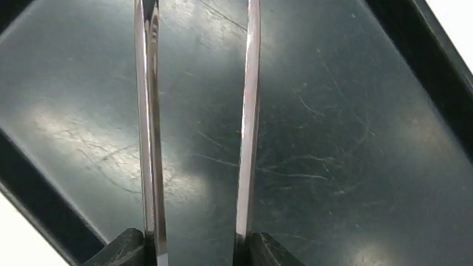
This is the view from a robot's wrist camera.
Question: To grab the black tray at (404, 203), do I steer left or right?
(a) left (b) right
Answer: b

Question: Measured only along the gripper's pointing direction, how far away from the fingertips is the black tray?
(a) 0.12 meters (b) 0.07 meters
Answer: b

